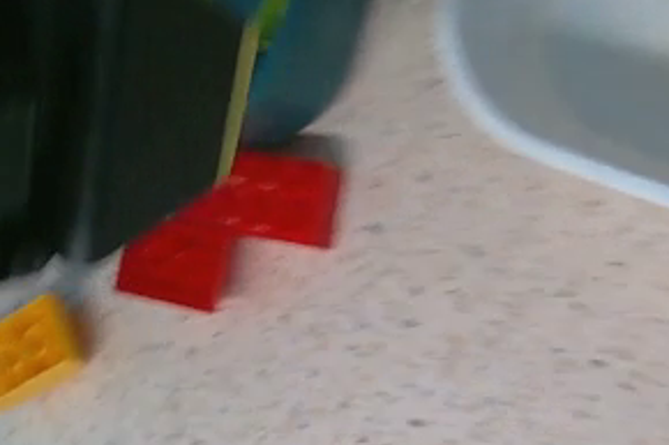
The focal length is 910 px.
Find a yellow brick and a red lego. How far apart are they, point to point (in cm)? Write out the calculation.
Yellow brick: at (31, 351), depth ~ 38.4 cm
Red lego: at (178, 264), depth ~ 35.2 cm
Gap in the image plane ~ 7.9 cm
Depth gap = 38.4 - 35.2 = 3.2 cm
Distance = sqrt(gap in the image plane**2 + depth gap**2) = sqrt(7.9**2 + 3.2**2) = 8.5 cm
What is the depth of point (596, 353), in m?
0.308
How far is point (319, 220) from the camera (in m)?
0.334
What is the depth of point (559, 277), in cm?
31.3
